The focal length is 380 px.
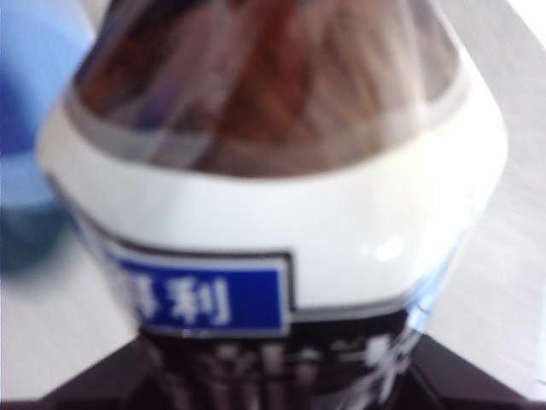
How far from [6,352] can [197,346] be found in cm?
20.9

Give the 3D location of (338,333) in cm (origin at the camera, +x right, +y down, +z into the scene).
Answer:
(2.9, 6.5, 19.2)

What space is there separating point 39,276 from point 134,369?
0.22m

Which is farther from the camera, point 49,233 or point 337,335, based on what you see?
point 49,233

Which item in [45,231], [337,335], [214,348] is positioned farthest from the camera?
[45,231]

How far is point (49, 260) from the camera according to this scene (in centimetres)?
25.2

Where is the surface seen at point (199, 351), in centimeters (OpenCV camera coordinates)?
(-2.1, 3.9, 10.3)

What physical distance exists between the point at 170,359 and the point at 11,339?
0.22 meters

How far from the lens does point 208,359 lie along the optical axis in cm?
11.1

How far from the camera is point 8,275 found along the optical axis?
241 millimetres

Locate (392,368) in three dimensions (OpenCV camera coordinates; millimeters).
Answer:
(26, 37, 87)

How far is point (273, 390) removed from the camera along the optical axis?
3.28 inches

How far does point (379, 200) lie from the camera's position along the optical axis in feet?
1.04

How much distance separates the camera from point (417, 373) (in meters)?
0.07

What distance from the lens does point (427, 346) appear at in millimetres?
82

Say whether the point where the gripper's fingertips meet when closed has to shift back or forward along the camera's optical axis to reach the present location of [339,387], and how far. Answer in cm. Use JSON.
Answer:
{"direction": "back", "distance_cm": 3.5}

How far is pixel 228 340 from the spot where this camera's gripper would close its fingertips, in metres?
0.03

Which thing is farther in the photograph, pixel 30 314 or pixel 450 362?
pixel 30 314

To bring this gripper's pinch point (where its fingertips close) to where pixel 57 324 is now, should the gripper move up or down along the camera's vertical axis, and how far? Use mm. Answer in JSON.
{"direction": "down", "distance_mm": 49}

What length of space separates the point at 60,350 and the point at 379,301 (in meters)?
0.21

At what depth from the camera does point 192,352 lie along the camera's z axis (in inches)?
3.84

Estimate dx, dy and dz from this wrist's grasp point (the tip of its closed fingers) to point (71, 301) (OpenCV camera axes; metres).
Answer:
(-0.140, 0.036, 0.135)

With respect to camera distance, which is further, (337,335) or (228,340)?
(337,335)

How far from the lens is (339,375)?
0.09 meters

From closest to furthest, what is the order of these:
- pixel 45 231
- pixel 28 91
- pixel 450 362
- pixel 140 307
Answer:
pixel 450 362
pixel 28 91
pixel 45 231
pixel 140 307

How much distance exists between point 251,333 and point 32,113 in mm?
207

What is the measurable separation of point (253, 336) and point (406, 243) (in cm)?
14.2
